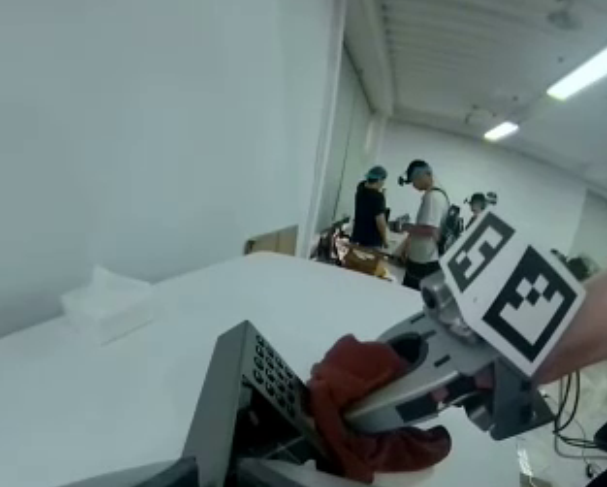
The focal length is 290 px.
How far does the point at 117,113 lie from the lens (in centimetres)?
46.7

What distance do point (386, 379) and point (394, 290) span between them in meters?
0.519

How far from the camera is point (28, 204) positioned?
1.061 ft

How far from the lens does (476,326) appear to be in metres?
0.163

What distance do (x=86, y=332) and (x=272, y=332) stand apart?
0.260 m

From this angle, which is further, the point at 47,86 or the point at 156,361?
the point at 47,86

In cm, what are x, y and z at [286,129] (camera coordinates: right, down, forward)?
(-6.0, -49.0, 127.9)

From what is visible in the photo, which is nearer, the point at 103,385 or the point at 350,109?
the point at 103,385

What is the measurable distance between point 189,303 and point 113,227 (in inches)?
9.17

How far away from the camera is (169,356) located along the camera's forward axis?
0.304 m

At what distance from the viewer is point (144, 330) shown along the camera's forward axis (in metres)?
0.340

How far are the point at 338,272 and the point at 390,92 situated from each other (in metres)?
4.307

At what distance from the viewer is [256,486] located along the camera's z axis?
0.257 feet

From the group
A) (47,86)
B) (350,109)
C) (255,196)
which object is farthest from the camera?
(350,109)

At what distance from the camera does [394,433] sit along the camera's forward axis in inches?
8.53

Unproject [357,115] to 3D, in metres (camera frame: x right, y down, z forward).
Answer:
(0.718, -1.614, 3.835)

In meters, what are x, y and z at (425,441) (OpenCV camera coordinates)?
(0.118, 0.163, 0.221)

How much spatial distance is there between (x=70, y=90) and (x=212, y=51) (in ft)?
1.415

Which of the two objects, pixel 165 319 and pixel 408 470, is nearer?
pixel 408 470

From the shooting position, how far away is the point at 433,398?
0.186 meters

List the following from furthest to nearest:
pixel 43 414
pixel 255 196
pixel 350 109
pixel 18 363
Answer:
pixel 350 109, pixel 255 196, pixel 18 363, pixel 43 414

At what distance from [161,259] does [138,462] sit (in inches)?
21.87

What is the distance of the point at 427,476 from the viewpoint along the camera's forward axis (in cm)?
21.7
